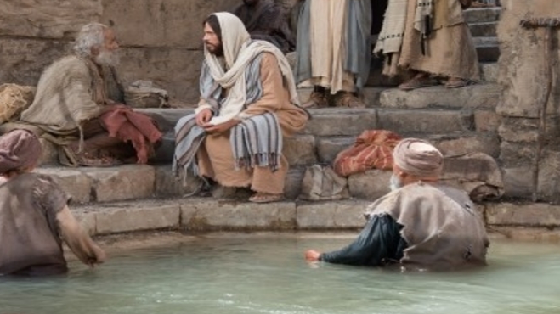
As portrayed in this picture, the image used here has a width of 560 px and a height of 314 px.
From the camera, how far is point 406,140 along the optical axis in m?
6.42

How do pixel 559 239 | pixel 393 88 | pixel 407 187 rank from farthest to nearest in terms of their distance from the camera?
pixel 393 88
pixel 559 239
pixel 407 187

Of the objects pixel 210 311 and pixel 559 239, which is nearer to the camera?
pixel 210 311

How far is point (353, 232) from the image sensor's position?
319 inches

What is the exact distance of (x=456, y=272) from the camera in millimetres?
6407

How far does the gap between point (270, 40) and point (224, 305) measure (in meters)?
6.23

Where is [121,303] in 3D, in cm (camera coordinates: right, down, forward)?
(-69, 64, 551)

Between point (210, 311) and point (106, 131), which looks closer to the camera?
point (210, 311)

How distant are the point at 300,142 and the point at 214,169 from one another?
30.8 inches

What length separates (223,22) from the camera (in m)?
8.72

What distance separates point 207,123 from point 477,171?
1.79m

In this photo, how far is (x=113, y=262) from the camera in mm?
6777

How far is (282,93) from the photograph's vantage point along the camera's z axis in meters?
8.60

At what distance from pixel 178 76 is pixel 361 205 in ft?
12.5

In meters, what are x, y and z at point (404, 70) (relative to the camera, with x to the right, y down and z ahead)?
(1.01, -0.71, 10.37)

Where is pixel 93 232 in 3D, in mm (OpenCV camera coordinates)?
(-1131, 457, 7629)

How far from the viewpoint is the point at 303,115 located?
871cm

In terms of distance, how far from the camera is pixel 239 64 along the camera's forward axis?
861 cm

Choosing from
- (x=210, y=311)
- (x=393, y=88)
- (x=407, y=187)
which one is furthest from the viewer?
(x=393, y=88)

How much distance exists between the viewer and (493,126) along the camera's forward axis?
904 cm

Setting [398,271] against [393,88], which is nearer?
[398,271]

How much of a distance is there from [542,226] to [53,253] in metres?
3.33

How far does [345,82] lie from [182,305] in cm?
505
